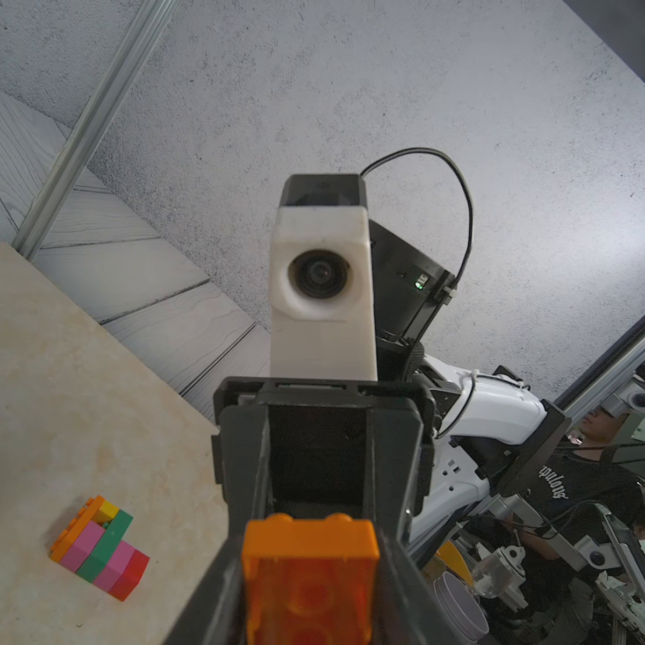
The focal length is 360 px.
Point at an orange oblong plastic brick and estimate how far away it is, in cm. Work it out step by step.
Position in the image: (307, 560)
Endpoints: (245, 579), (374, 579)
Span in pixels = 374 − 245 = 129 px
Real span ≈ 2.7 cm
Distance = focal length × real span ÷ span in pixels = 360 × 2.7 ÷ 129 = 7.5 cm
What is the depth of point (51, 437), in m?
0.467
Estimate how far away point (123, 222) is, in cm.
73.2
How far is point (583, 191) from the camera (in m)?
0.635
